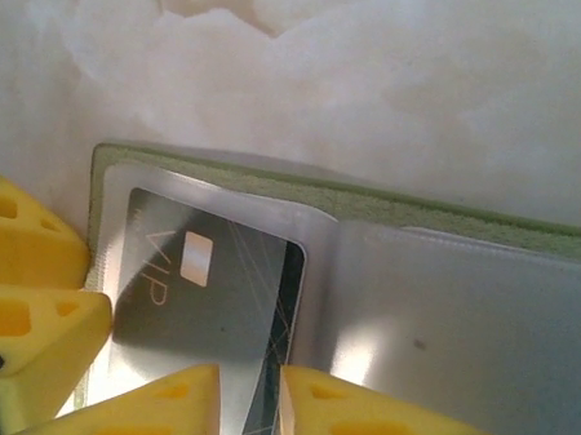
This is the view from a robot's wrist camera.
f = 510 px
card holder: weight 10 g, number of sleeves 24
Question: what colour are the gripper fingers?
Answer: yellow

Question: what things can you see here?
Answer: a card holder with clear sleeves, a card, gripper fingers and a pale surface

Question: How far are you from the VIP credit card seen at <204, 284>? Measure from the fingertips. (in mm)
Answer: about 34 mm

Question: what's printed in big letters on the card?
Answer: it has the letters vip printed on it.

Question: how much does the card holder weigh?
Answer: 10 g

